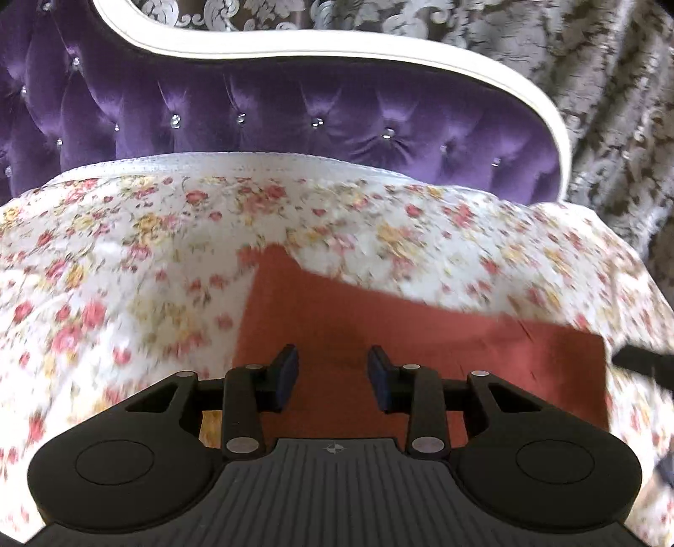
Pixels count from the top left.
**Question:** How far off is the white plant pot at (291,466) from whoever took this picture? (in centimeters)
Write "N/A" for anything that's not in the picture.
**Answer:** N/A

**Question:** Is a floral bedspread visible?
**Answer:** yes

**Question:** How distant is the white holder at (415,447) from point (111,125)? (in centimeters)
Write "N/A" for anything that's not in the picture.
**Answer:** N/A

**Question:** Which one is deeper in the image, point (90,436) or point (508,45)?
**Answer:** I'd go with point (508,45).

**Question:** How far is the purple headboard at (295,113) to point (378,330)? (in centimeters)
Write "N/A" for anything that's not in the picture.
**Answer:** Around 30.8 cm.

